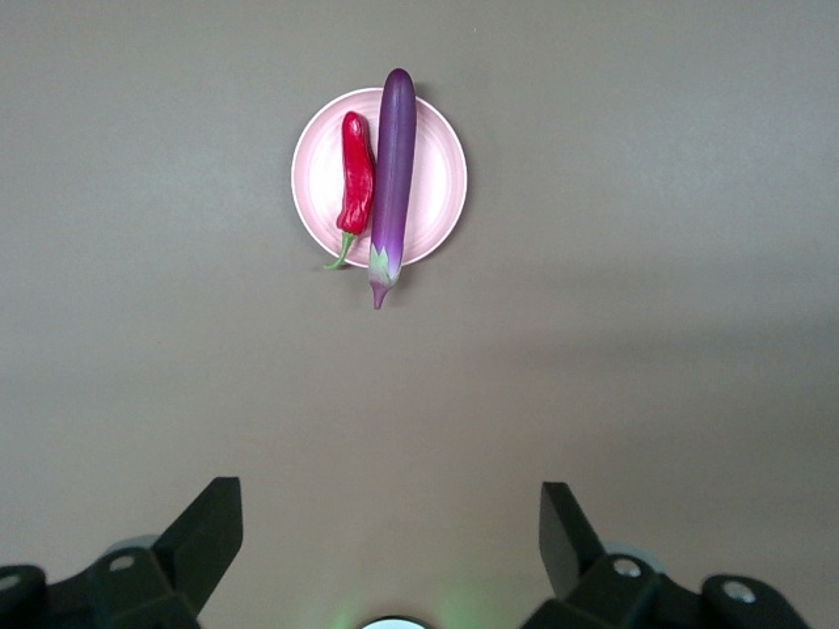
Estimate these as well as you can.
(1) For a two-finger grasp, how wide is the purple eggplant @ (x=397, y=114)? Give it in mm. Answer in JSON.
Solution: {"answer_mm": 35}
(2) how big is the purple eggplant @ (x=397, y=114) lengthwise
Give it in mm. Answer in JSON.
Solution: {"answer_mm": 233}
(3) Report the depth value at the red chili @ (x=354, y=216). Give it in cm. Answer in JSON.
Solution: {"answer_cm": 56.1}
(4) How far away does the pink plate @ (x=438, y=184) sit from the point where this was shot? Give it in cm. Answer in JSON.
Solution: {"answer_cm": 59.2}
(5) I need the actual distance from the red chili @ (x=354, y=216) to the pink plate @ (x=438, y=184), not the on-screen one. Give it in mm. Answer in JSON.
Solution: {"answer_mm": 108}
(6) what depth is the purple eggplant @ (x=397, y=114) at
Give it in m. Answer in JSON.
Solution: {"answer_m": 0.525}
